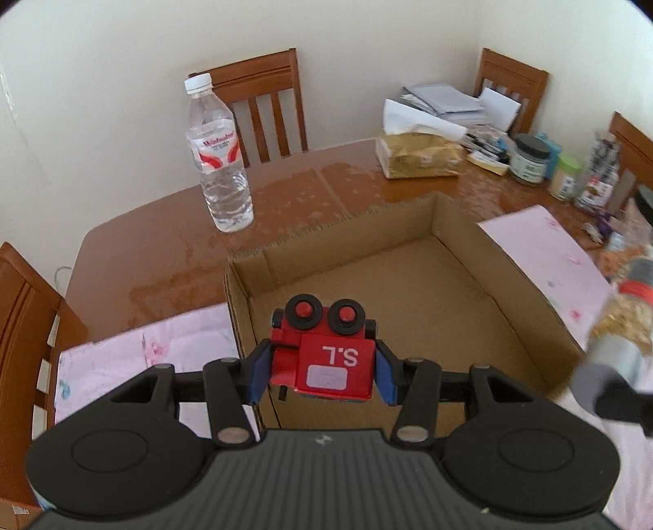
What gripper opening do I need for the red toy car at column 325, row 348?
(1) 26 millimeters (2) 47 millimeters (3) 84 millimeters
2
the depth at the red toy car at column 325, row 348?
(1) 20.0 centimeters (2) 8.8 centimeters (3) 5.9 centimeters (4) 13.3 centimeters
4
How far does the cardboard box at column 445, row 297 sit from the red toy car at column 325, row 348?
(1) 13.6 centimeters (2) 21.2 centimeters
2
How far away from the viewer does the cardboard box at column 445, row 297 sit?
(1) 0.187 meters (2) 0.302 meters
2
